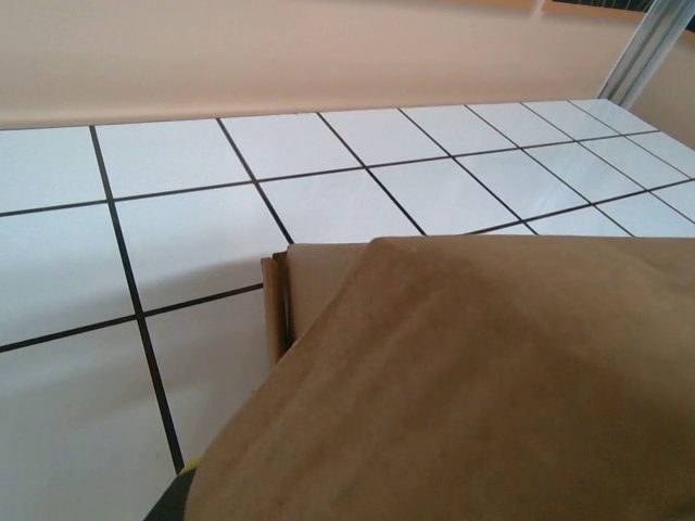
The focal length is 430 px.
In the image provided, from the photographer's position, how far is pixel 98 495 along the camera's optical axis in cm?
16.5

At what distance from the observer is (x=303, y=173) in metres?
0.348

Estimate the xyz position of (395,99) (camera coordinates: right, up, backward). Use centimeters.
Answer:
(5.9, 19.1, -50.0)

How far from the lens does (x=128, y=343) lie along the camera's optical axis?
0.698ft

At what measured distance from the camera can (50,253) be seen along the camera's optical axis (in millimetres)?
242

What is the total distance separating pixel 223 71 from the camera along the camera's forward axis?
0.390 meters

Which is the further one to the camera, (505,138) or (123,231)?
(505,138)

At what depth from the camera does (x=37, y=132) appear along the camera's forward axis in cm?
31.6

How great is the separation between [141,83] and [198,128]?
2.50 inches

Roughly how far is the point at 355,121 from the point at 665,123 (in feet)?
1.736

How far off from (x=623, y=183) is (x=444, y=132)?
0.200 m

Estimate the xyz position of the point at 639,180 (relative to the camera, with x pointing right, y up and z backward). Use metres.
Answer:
(0.322, 0.090, -0.467)

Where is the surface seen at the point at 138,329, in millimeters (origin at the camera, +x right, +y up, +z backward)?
(-106, -34, -219)

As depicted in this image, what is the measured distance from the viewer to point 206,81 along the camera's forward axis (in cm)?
39.0

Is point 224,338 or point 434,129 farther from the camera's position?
point 434,129

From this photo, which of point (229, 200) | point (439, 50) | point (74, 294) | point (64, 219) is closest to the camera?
point (74, 294)

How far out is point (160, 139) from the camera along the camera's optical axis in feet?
1.121

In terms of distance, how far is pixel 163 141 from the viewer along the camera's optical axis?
0.340m

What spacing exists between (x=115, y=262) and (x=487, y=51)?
0.483 meters

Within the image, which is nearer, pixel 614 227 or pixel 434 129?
pixel 614 227

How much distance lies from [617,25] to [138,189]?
0.672m

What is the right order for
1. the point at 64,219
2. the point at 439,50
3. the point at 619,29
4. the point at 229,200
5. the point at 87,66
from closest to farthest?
the point at 64,219, the point at 229,200, the point at 87,66, the point at 439,50, the point at 619,29

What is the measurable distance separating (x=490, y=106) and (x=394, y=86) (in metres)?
0.131
